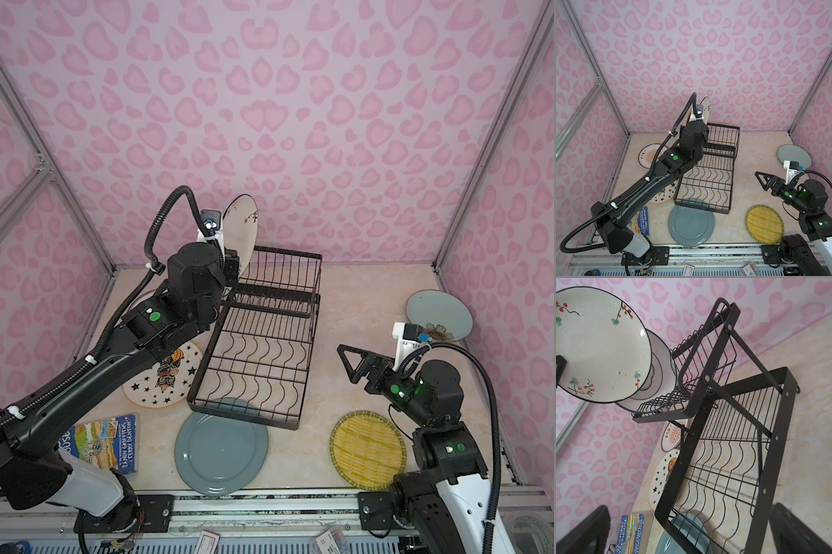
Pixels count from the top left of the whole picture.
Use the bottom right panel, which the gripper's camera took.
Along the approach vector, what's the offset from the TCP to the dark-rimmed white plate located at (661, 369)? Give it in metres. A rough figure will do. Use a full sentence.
The approach-axis offset between the TCP and the dark-rimmed white plate located at (661, 369) is 0.40 metres.
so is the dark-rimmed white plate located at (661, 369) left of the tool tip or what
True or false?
True.
